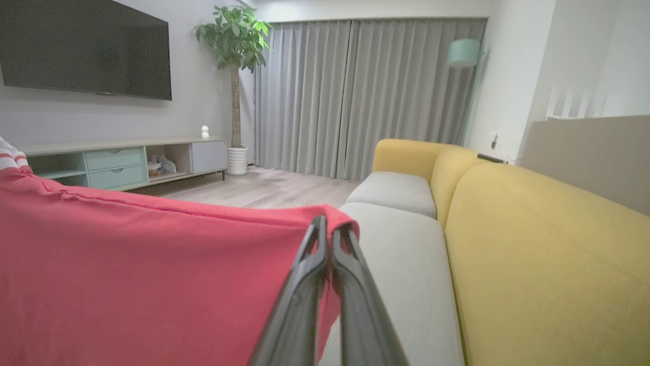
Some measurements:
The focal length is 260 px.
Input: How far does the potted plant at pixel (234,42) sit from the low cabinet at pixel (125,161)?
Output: About 5.8 feet.
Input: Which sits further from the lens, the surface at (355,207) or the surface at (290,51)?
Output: The surface at (290,51).
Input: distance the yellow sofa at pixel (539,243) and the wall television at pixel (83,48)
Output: About 9.0 feet.
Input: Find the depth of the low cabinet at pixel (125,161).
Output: About 6.4 feet.
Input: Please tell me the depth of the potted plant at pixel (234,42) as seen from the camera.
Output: About 9.6 feet.
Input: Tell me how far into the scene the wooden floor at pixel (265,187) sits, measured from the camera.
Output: About 9.5 feet.
